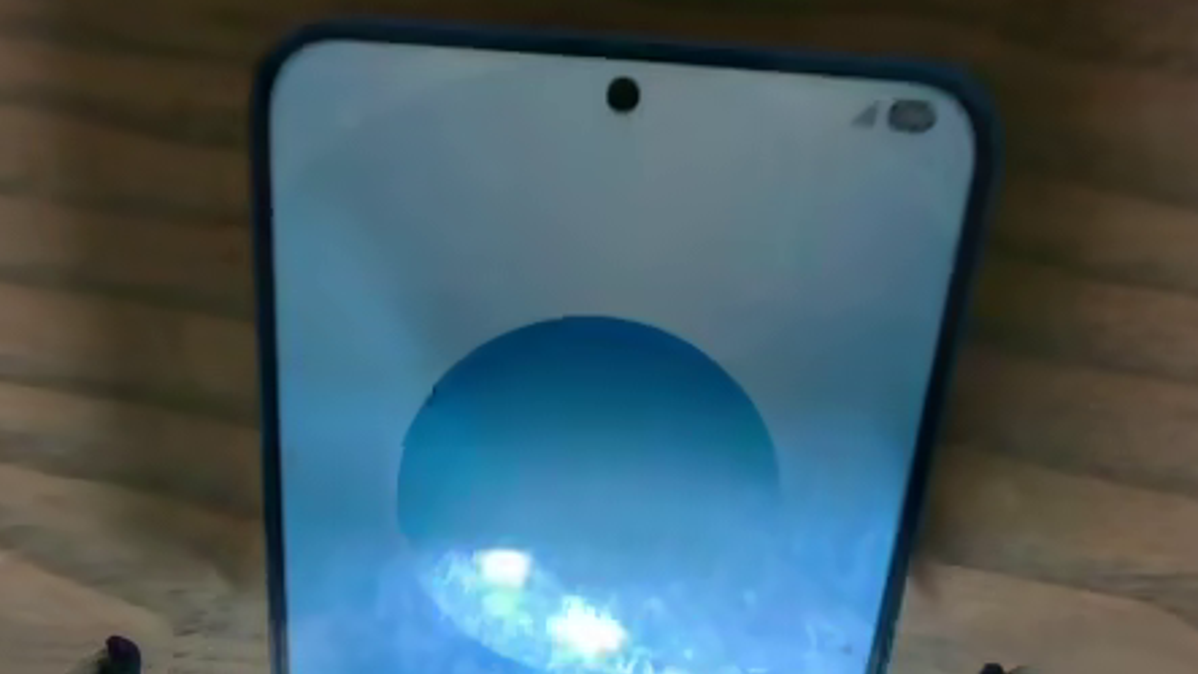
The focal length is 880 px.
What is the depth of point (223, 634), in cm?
11.6
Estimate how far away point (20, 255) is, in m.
0.101
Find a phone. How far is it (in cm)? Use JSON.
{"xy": [612, 242], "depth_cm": 9.1}
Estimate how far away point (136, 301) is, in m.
0.102
